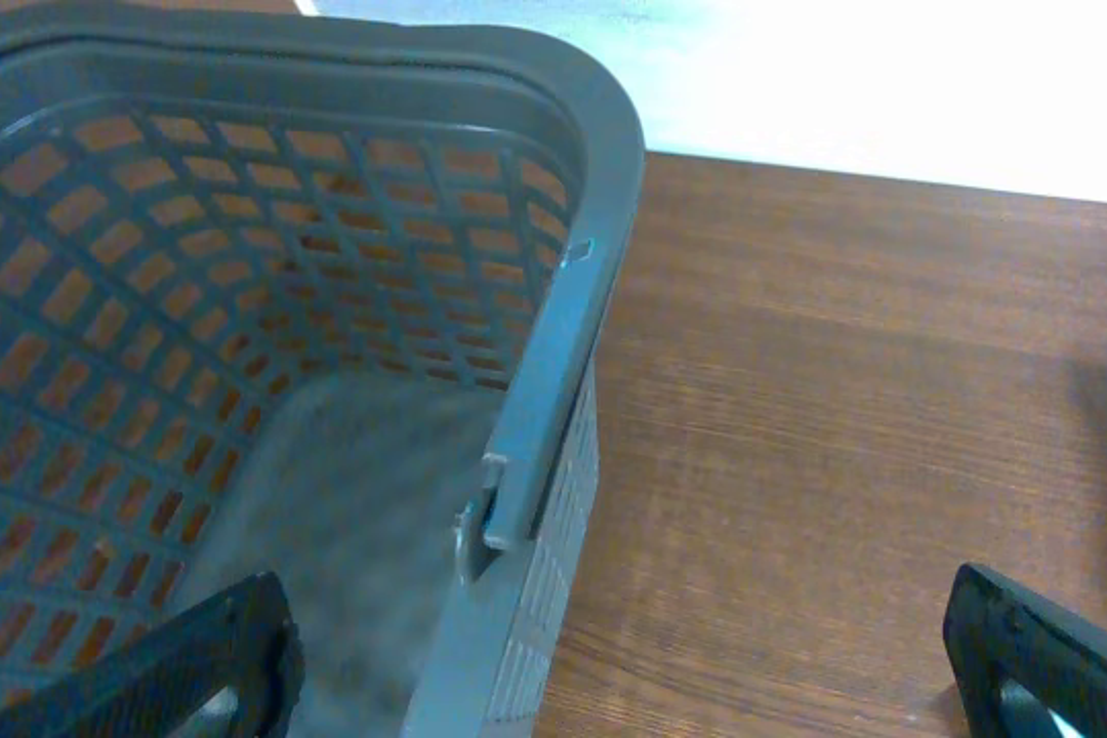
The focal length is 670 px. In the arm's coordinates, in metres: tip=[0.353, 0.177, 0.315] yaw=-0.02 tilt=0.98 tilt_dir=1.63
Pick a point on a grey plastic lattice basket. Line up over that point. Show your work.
Grey plastic lattice basket: at (290, 201)
Where the gripper would land: (683, 713)
Offset right in the image ≈ -0.174 m
Offset up in the image ≈ 0.209 m
Image right, in the arm's axes = (cos(yaw), sin(yaw)) = (cos(-0.02), sin(-0.02)) = (1.000, -0.020)
Image up, in the arm's axes = (-sin(yaw), cos(yaw)) = (0.020, 1.000)
Move = offset right × image right + offset up × image up = -0.174 × (1.000, -0.020) + 0.209 × (0.020, 1.000) = (-0.170, 0.212) m
Target = tip + move = (0.353, 0.177) + (-0.170, 0.212) = (0.183, 0.389) m
Length of the move = √((-0.170)² + 0.212²) = 0.272 m
Lined up before moving (within 0.02 m)? 0.272 ≥ 0.02, so no
